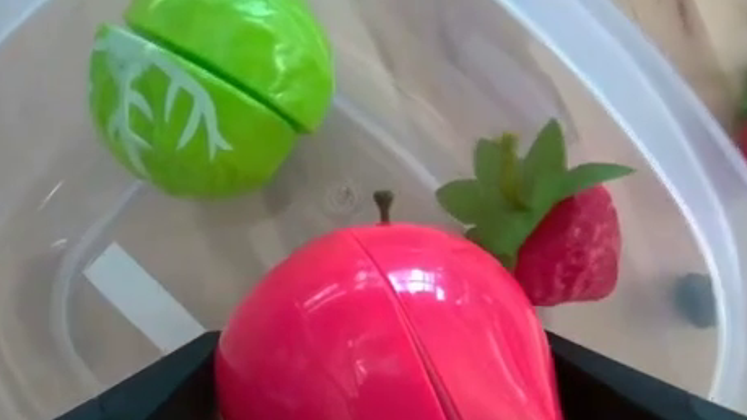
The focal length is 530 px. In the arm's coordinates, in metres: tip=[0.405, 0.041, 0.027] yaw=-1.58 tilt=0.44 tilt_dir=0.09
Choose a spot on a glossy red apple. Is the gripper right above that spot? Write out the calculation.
Glossy red apple: at (388, 376)
Spot straight below the gripper: (383, 352)
Offset right in the picture ≈ -0.001 m
Offset up in the picture ≈ 0.001 m
Picture right, in the arm's axes = (cos(yaw), sin(yaw)) = (cos(-1.58), sin(-1.58)) = (-0.009, -1.000)
Picture up, in the arm's axes = (-sin(yaw), cos(yaw)) = (1.000, -0.009)
Move = offset right · picture right + offset up · picture up = -0.001 · (-0.009, -1.000) + 0.001 · (1.000, -0.009) = (0.001, 0.001) m
New position = tip + move = (0.405, 0.041) + (0.001, 0.001) = (0.406, 0.042) m
Length of the move = √(0.001² + 0.001²) = 0.001 m
Lined up (within 0.02 m)? 0.001 < 0.02, so yes
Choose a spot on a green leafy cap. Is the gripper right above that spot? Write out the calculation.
Green leafy cap: at (500, 202)
Spot straight below the gripper: (383, 352)
Offset right in the picture ≈ 0.030 m
Offset up in the picture ≈ 0.035 m
Picture right, in the arm's axes = (cos(yaw), sin(yaw)) = (cos(-1.58), sin(-1.58)) = (-0.009, -1.000)
Picture up, in the arm's axes = (-sin(yaw), cos(yaw)) = (1.000, -0.009)
Move = offset right · picture right + offset up · picture up = 0.030 · (-0.009, -1.000) + 0.035 · (1.000, -0.009) = (0.035, -0.030) m
New position = tip + move = (0.405, 0.041) + (0.035, -0.030) = (0.440, 0.011) m
Length of the move = √(0.035² + (-0.030)²) = 0.046 m
Lined up (within 0.02 m)? 0.046 ≥ 0.02, so no
